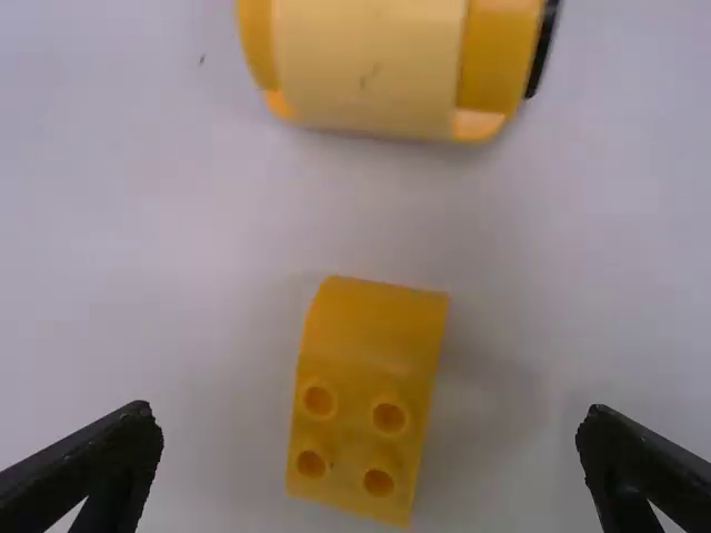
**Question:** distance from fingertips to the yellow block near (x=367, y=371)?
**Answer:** approx 13 mm

